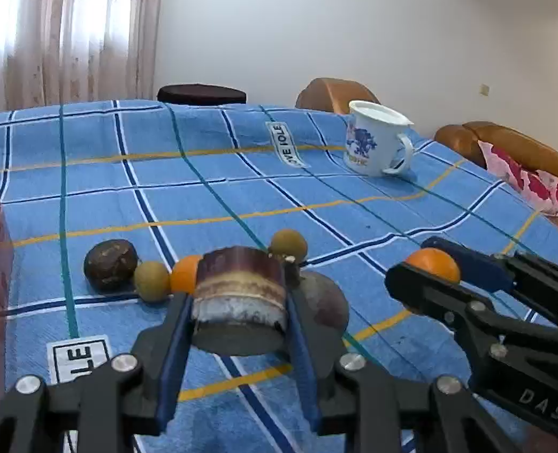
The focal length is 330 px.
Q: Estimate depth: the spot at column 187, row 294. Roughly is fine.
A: around 4 in
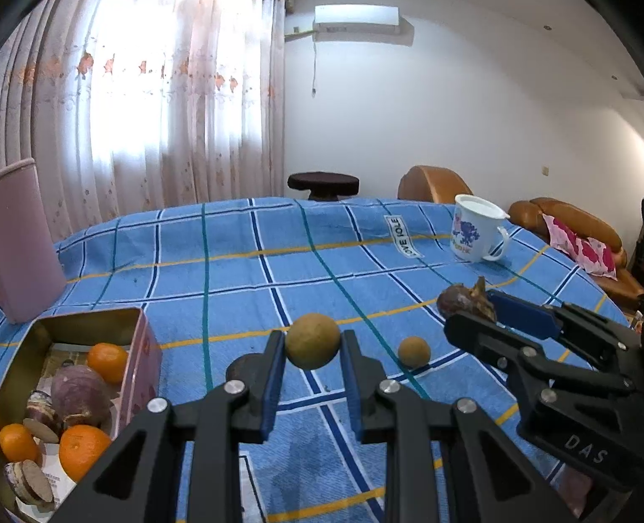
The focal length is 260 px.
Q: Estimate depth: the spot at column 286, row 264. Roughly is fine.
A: around 13 in
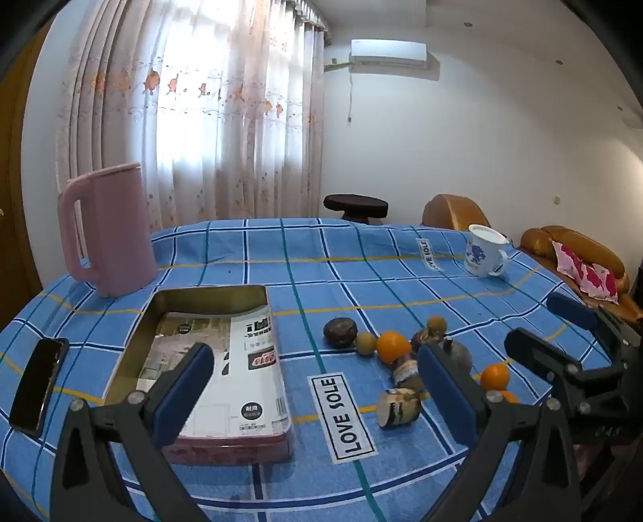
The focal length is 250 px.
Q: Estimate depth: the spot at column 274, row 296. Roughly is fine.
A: around 14 in
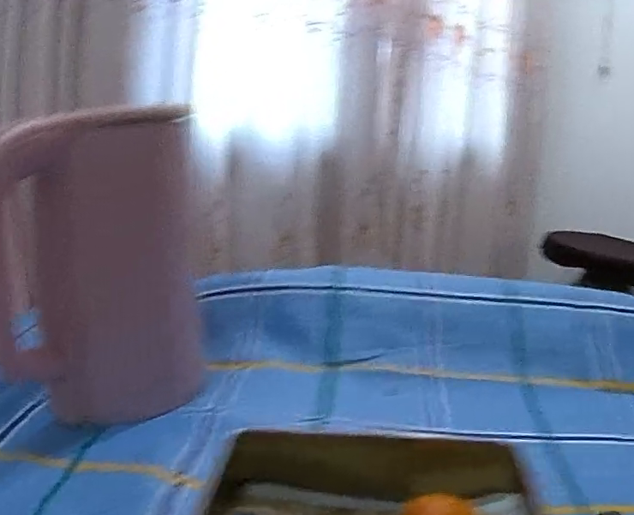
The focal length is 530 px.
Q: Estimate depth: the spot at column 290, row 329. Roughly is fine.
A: around 18 in
